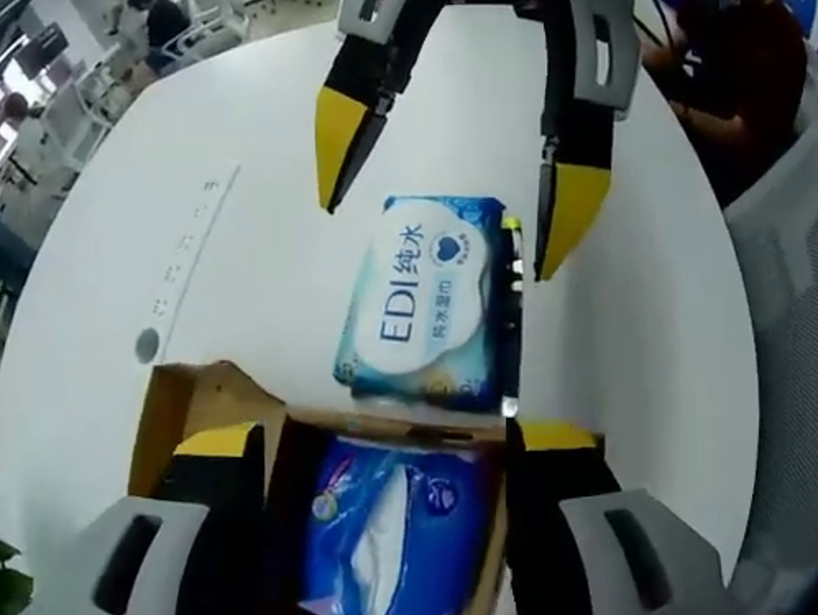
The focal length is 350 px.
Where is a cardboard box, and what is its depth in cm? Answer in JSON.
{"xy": [191, 400], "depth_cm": 25.2}
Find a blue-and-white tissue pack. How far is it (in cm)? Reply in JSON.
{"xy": [418, 339], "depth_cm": 18.8}
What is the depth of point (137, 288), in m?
0.35
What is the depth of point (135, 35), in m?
1.99
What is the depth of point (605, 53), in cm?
37.1
